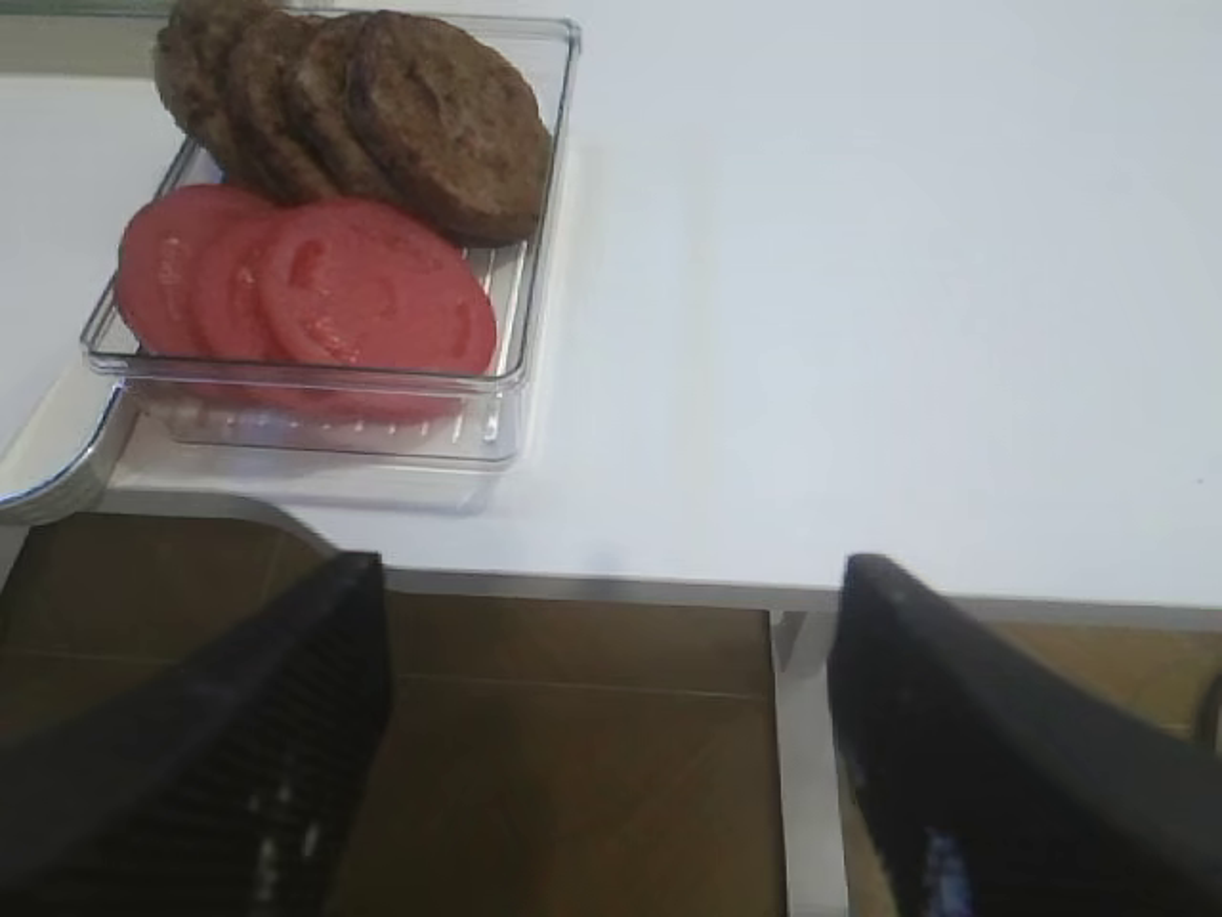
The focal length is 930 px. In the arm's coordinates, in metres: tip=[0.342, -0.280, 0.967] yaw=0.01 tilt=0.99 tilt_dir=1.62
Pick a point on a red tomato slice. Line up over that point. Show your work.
Red tomato slice: at (163, 243)
Going straight down, the gripper lands at: (635, 853)
Offset right in the picture ~ -0.145 m
Offset up in the picture ~ 0.165 m
Picture right, in the arm's axes = (cos(yaw), sin(yaw)) = (cos(0.01), sin(0.01)) = (1.000, 0.010)
Picture up, in the arm's axes = (-sin(yaw), cos(yaw)) = (-0.010, 1.000)
Move = offset right * picture right + offset up * picture up = -0.145 * (1.000, 0.010) + 0.165 * (-0.010, 1.000) = (-0.147, 0.164) m
New position = tip + move = (0.342, -0.280) + (-0.147, 0.164) = (0.195, -0.116) m
Length of the move = sqrt((-0.147)**2 + 0.164**2) = 0.220 m
Lined up to begin with (within 0.02 m)? 0.220 >= 0.02, so no
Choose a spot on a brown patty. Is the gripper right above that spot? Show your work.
Brown patty: at (443, 109)
Going straight down, the gripper lands at: (635, 853)
Offset right in the picture ~ -0.069 m
Offset up in the picture ~ 0.244 m
Picture right, in the arm's axes = (cos(yaw), sin(yaw)) = (cos(0.01), sin(0.01)) = (1.000, 0.010)
Picture up, in the arm's axes = (-sin(yaw), cos(yaw)) = (-0.010, 1.000)
Move = offset right * picture right + offset up * picture up = -0.069 * (1.000, 0.010) + 0.244 * (-0.010, 1.000) = (-0.071, 0.243) m
New position = tip + move = (0.342, -0.280) + (-0.071, 0.243) = (0.271, -0.037) m
Length of the move = sqrt((-0.071)**2 + 0.243**2) = 0.253 m
Lined up (within 0.02 m)? 0.253 >= 0.02, so no
